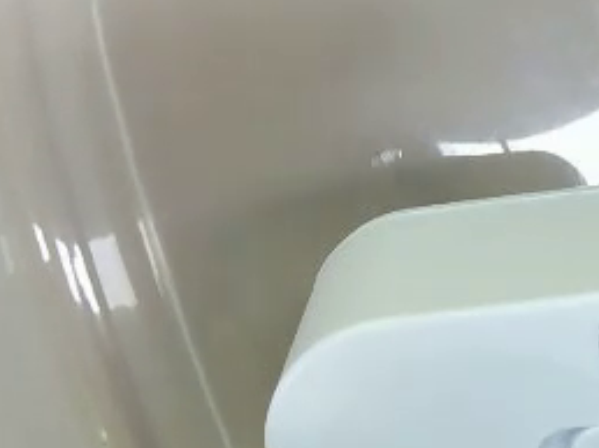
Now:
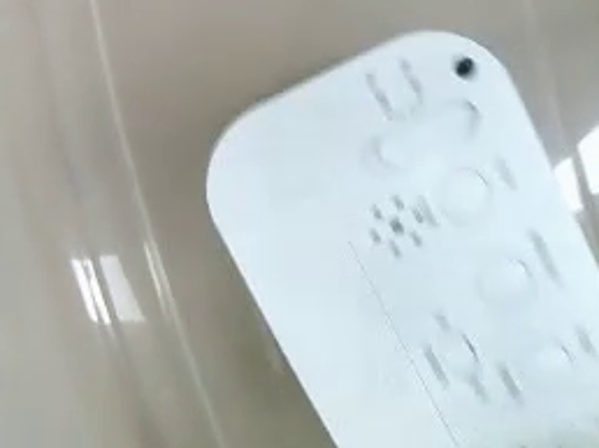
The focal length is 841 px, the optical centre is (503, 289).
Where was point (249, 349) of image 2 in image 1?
hidden
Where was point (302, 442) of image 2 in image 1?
out of view
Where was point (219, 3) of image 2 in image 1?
[253, 49]
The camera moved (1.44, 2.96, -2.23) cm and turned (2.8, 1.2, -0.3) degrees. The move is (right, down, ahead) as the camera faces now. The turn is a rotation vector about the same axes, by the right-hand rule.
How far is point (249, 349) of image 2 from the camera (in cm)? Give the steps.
In image 1: hidden, so can't triangulate
Estimated depth ≈ 22.6 cm
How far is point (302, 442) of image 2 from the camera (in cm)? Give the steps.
In image 1: out of view, so can't triangulate
Estimated depth ≈ 23.3 cm
